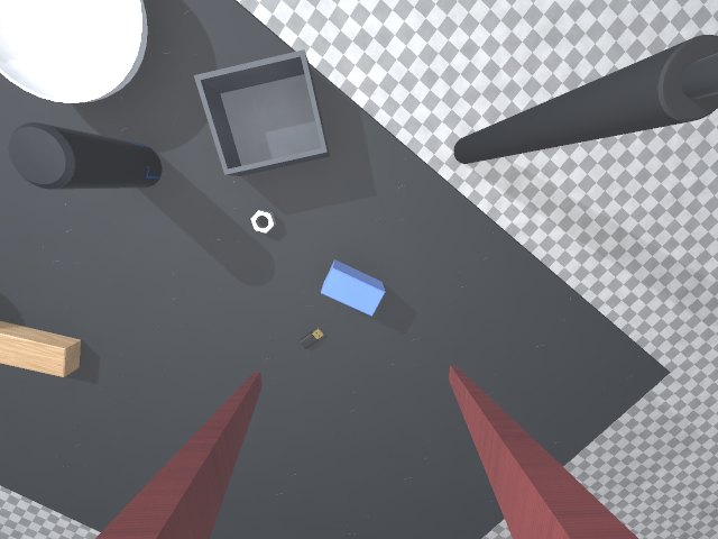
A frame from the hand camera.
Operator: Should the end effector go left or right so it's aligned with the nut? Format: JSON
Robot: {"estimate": "left"}
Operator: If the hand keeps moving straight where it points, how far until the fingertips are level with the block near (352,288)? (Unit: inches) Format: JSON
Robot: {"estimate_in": 9.8}
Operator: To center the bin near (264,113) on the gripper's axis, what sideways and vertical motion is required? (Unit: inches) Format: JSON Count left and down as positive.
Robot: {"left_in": 4.1, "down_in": -6.2}
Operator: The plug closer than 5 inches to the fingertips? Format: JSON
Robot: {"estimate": false}
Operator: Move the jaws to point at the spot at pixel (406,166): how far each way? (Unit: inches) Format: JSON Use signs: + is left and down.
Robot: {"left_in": -2.7, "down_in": -3.9}
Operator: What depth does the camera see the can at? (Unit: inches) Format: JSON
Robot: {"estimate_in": 10.7}
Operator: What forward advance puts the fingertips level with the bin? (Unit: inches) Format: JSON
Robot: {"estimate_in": 11.6}
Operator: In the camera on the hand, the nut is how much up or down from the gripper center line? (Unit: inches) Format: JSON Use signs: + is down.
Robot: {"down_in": -1.0}
